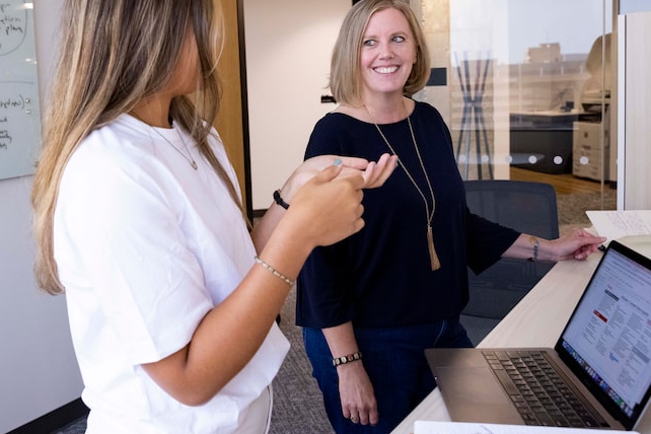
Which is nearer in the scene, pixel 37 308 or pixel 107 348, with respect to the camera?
pixel 107 348

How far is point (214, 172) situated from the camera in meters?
1.13

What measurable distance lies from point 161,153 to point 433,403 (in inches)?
22.8

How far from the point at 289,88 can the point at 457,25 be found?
347cm

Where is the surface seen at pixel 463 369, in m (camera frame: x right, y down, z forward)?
(0.23, 0.26, 1.28)

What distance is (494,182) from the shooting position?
8.55ft

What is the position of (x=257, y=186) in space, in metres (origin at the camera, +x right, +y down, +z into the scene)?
(-0.68, -0.31, 7.47)

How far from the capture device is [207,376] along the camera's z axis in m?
0.93

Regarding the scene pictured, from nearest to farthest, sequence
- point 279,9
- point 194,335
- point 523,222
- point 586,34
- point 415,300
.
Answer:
1. point 194,335
2. point 415,300
3. point 523,222
4. point 586,34
5. point 279,9

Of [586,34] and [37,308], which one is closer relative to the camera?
[37,308]

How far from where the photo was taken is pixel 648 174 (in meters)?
2.58

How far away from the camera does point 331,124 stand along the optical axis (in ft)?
5.48

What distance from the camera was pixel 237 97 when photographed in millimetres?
4267

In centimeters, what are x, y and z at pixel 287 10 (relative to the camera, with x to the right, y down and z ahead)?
(-37, -200, 728)

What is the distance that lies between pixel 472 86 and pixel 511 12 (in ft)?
1.42

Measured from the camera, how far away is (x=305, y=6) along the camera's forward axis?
7.31 metres

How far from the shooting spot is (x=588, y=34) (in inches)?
150

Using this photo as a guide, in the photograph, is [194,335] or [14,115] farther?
[14,115]

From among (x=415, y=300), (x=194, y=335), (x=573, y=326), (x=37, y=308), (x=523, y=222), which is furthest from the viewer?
(x=37, y=308)

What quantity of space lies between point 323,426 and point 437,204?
1653 mm

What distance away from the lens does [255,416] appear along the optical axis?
1105mm

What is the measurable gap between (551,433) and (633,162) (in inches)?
71.7

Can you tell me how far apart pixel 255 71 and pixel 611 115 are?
13.6ft
